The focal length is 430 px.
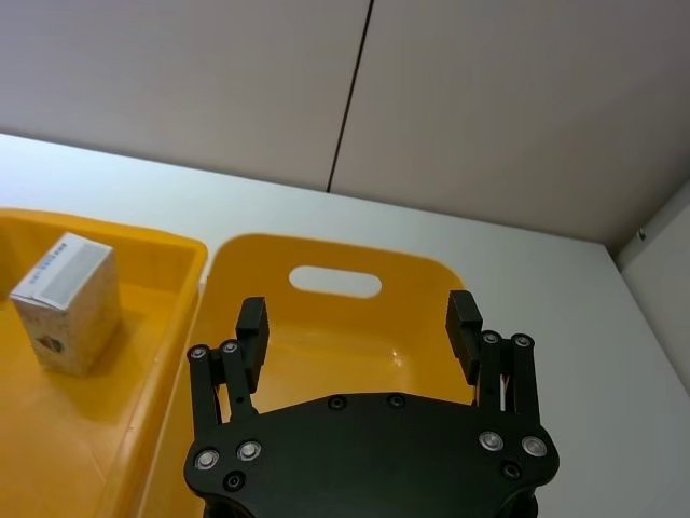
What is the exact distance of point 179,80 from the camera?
0.460m

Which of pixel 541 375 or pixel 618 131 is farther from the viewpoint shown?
pixel 618 131

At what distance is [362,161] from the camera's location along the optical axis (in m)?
0.540

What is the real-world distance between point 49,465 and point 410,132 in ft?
1.519

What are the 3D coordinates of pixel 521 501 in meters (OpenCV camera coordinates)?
(0.041, 0.058, 0.099)

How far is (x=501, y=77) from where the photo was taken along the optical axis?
46.0 cm

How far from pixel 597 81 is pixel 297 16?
0.332 m

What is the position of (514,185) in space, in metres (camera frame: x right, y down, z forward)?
(0.225, -0.098, 0.568)

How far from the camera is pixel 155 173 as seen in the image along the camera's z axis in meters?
0.514

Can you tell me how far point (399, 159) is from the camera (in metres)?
0.538

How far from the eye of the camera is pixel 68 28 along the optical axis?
0.421 meters

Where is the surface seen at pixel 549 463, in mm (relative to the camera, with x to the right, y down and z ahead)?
(49, 50, 102)

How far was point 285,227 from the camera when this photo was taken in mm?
514

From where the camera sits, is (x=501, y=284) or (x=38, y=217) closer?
(x=38, y=217)

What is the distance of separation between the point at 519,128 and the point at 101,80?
1.570ft

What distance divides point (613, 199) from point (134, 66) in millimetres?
628

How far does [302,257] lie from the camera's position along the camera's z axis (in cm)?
35.1

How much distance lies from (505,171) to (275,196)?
0.300 m

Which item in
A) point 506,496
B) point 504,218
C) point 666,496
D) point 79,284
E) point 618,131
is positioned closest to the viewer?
point 506,496

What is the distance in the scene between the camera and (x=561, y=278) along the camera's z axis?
1.903 ft

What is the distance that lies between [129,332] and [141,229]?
92 millimetres

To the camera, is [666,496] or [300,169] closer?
[666,496]

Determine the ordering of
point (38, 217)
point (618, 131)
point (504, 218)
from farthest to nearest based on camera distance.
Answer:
point (504, 218) → point (618, 131) → point (38, 217)
